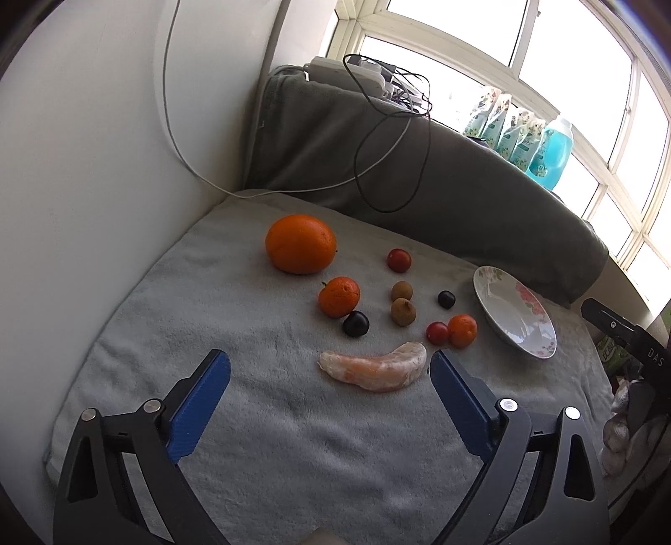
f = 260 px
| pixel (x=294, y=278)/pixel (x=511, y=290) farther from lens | Pixel (x=511, y=290) |
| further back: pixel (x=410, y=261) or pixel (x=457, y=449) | Pixel (x=410, y=261) |
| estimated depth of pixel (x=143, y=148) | 15.6 cm |
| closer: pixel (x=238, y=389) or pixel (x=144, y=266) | Pixel (x=238, y=389) |
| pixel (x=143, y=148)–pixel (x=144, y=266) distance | 11.9 cm |
